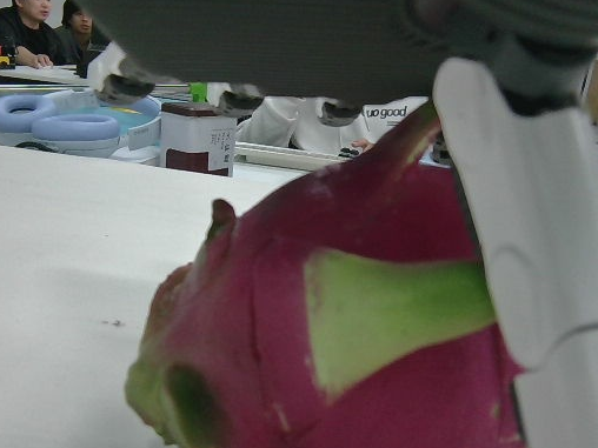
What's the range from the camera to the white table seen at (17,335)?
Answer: It's about 23.2 cm away.
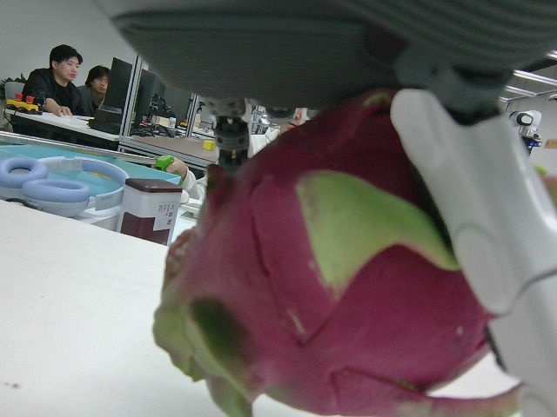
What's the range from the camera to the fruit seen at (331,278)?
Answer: It's about 8.3 cm away.
